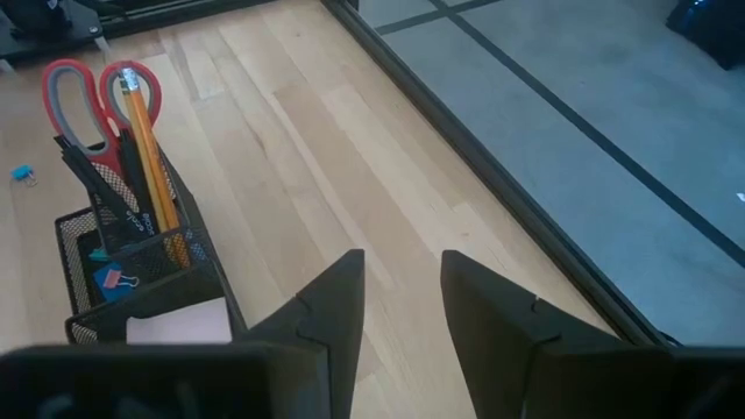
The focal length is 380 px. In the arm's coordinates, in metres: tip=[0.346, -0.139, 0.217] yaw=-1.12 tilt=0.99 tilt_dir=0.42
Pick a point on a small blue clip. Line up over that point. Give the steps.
Small blue clip: at (21, 174)
Where the gripper would land: (373, 402)
Error right in the picture ≈ -0.348 m
Error up in the picture ≈ 0.196 m
Picture right, in the arm's axes = (cos(yaw), sin(yaw)) = (cos(-1.12), sin(-1.12)) = (0.436, -0.900)
Picture up, in the arm's axes = (-sin(yaw), cos(yaw)) = (0.900, 0.436)
Move = error right × picture right + error up × picture up = -0.348 × (0.436, -0.900) + 0.196 × (0.900, 0.436) = (0.025, 0.399) m
Goal = tip + move = (0.346, -0.139) + (0.025, 0.399) = (0.371, 0.260) m
Length of the move = √(0.025² + 0.399²) = 0.400 m
Already lined up (within 0.02 m)? 0.400 ≥ 0.02, so no
